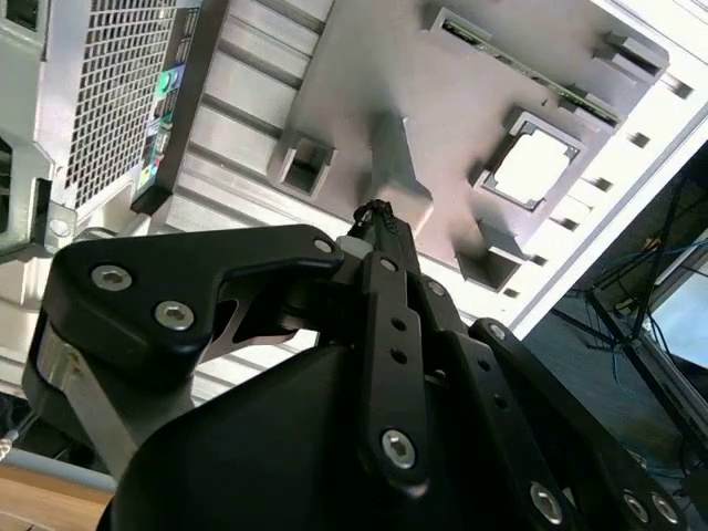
Along the viewing direction, how far away is the spot at pixel x=642, y=358? Tell me briefly.
About 1021 millimeters from the camera.
Along the viewing direction, how far away is the spot at pixel x=79, y=231? Tell me briefly.
About 236 millimeters from the camera.
Along the viewing direction, how far away is the spot at pixel x=499, y=450? Tell me briefly.
About 73 millimeters from the camera.
Along the viewing direction, how far away is the spot at pixel x=461, y=306? Tell me briefly.
About 412 millimeters from the camera.
